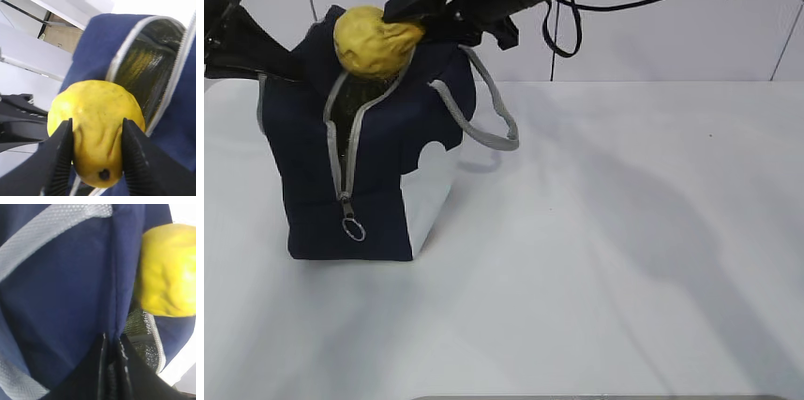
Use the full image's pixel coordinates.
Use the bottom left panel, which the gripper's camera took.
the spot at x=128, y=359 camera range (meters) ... 0.087
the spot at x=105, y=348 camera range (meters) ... 0.103
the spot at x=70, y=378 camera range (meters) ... 0.075
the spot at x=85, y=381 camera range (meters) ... 0.072
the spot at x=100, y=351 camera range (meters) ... 0.094
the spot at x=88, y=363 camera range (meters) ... 0.085
